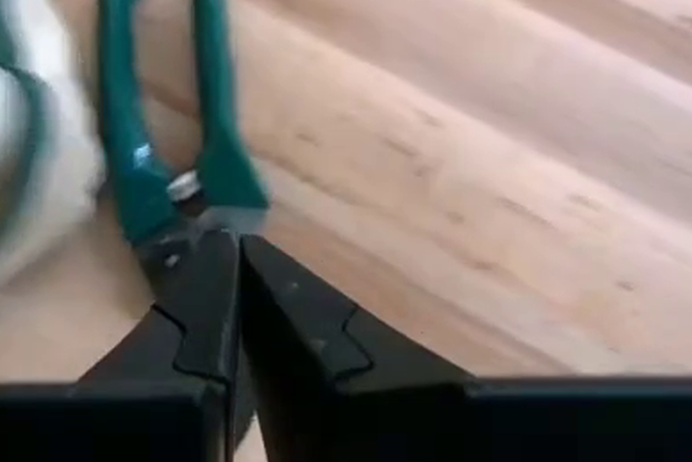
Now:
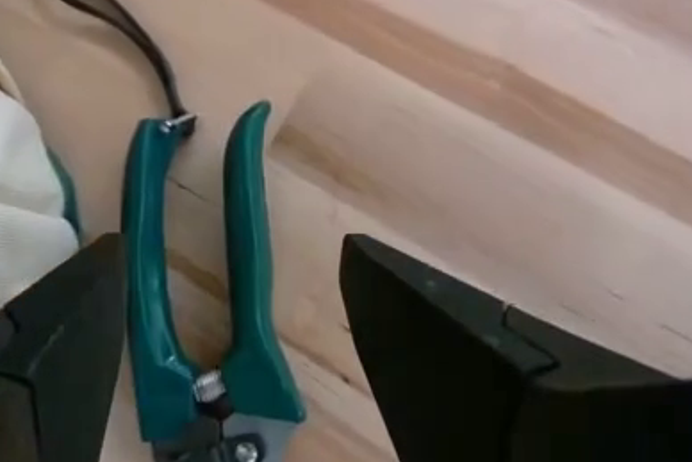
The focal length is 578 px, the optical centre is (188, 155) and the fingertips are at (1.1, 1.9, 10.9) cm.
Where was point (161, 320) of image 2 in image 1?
[138, 132]
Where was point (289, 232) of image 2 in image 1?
[247, 55]
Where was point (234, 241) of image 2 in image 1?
[202, 48]
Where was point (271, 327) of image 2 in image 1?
[238, 127]
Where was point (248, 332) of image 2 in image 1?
[218, 130]
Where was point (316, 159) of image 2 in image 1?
out of view
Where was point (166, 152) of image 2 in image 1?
out of view
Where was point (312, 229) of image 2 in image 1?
[267, 51]
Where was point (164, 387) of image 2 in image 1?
[143, 191]
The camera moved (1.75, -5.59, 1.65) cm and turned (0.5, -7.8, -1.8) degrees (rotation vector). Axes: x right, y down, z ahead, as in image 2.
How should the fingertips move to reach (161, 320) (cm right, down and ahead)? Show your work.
Match in image 1: (138, 132)
Lens distortion: small
Corrected for the turn = (138, 132) rotated by (-0.5, 7.8, 1.8) degrees = (217, 137)
Disparity in y = 137 - 320 = -183 px
Pixels from centre = 137 - 155 = -18 px
Depth = (focal length * move down - pixels from centre * move ahead) / disparity = (578 * (-5.59) - (-18) * 1.65) / (-183) = (-3231.02 - (-29.7)) / (-183) = -3201.32 / (-183) = 17.5 cm
Right of the camera = (x - centre x) * depth / focal length = (161 - 188) * 17.5 / 578 = -0.8 cm
Down from the camera = (y - centre y) * depth / focal length = (320 - 155) * 17.5 / 578 = 5.0 cm
Offset = (right, down, depth) - fingertips = (-0.8, 5.0, 17.5) - (1.1, 1.9, 10.9) = (-1.9, 3.1, 6.6) cm
Is that point where the fingertips would close? no
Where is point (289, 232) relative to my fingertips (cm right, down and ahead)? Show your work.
Match in image 1: (247, 55)
Lens distortion: small
Corrected for the turn = (247, 55) rotated by (-0.5, 7.8, 1.8) degrees = (331, 61)
Disparity in y = 61 - 232 = -171 px
Pixels from centre = 61 - 155 = -94 px
Depth = (focal length * move down - pixels from centre * move ahead) / disparity = (578 * (-5.59) - (-94) * 1.65) / (-171) = (-3231.02 - (-155.1)) / (-171) = -3075.92 / (-171) = 18.0 cm
Right of the camera = (x - centre x) * depth / focal length = (289 - 188) * 18.0 / 578 = 3.1 cm
Down from the camera = (y - centre y) * depth / focal length = (232 - 155) * 18.0 / 578 = 2.4 cm
Offset = (right, down, depth) - fingertips = (3.1, 2.4, 18.0) - (1.1, 1.9, 10.9) = (2.0, 0.5, 7.1) cm
Is that point where the fingertips would close? no
